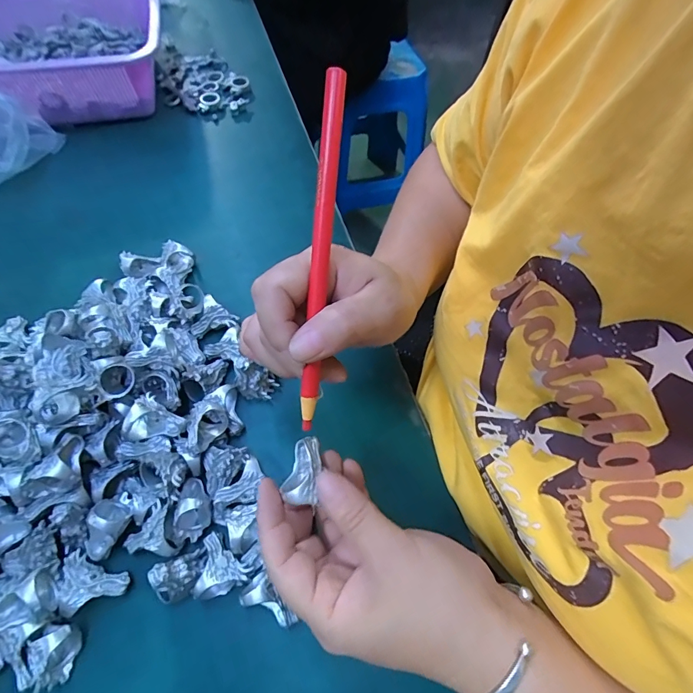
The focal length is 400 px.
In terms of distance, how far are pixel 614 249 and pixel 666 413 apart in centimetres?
6.4

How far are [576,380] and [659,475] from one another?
1.85 inches

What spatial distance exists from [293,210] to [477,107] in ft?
0.732

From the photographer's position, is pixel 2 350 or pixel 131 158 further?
pixel 131 158

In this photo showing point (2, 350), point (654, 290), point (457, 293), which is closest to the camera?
point (654, 290)

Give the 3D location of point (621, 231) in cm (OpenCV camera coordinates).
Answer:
(10.5, -4.4, 15.2)

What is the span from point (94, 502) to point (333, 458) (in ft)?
0.549

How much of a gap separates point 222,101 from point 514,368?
48.8cm

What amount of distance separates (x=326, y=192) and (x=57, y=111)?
45.6cm

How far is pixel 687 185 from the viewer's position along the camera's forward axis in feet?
0.428

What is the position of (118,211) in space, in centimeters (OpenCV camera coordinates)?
(-24.1, -14.3, 42.3)

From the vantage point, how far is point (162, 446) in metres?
0.277

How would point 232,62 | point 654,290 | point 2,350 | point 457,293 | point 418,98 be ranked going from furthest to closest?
point 418,98
point 232,62
point 2,350
point 457,293
point 654,290

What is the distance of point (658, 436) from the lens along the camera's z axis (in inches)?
5.95

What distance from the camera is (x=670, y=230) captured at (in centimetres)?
13.5

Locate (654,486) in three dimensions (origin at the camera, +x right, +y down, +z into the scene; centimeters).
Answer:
(11.3, 5.1, 14.7)

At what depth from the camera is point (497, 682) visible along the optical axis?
0.540ft

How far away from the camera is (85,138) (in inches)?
18.34

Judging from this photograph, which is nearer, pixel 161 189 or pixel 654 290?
pixel 654 290

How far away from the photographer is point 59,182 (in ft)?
1.404

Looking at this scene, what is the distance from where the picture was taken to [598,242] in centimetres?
16.1

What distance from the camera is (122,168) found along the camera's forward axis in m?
0.449

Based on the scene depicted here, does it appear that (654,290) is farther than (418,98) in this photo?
No
